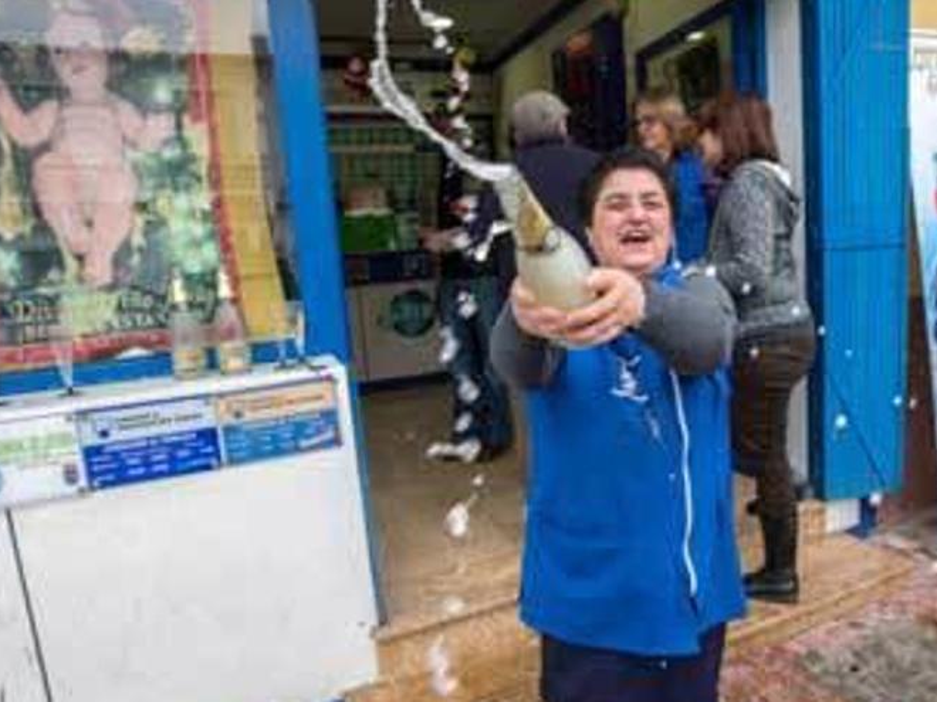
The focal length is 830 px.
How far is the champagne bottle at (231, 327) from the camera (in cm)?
221.9
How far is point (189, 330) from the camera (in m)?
2.166
